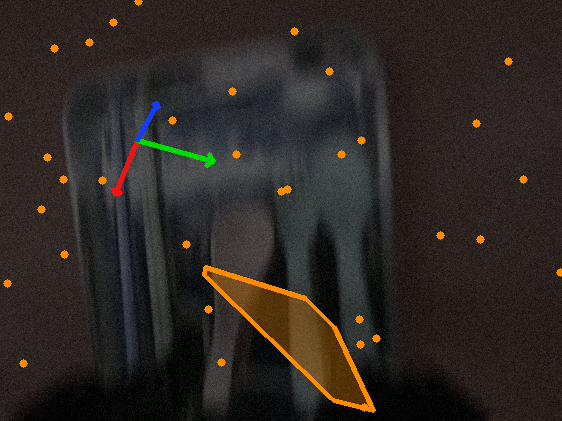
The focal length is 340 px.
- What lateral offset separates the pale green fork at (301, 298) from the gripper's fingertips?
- 2.0 cm right
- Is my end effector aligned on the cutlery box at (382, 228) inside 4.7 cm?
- No
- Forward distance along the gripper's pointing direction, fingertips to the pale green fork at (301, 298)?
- 5.2 cm
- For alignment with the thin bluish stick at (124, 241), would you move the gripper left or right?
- Left
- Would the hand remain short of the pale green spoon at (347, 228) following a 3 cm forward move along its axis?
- Yes
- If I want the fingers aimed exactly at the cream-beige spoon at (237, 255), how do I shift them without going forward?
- 1.7 cm left; 2.5 cm up
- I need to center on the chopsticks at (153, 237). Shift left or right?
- Left
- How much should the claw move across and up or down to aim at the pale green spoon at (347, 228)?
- 4.6 cm right; 4.0 cm up
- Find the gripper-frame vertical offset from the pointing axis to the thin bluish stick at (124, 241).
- 2.2 cm up
